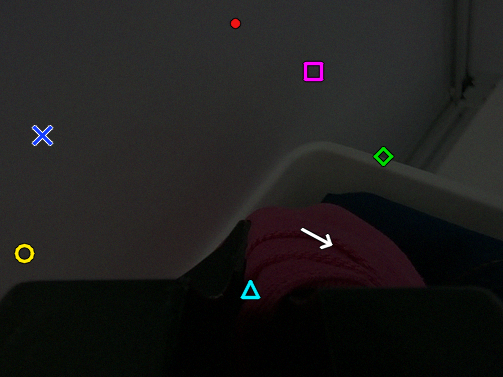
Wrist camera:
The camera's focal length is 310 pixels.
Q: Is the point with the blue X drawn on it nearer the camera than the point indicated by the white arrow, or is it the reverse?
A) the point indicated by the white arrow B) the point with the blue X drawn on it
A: A) the point indicated by the white arrow
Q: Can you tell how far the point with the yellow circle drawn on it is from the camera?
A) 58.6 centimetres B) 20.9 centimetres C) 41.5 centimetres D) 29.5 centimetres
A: B) 20.9 centimetres
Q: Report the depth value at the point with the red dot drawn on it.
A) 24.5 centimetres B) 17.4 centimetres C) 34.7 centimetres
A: A) 24.5 centimetres
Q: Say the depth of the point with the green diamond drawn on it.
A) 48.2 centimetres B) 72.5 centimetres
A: A) 48.2 centimetres
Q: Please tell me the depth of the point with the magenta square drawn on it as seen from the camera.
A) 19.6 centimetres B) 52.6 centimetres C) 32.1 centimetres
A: C) 32.1 centimetres
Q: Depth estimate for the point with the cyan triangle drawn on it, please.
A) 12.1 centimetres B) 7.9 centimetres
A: B) 7.9 centimetres
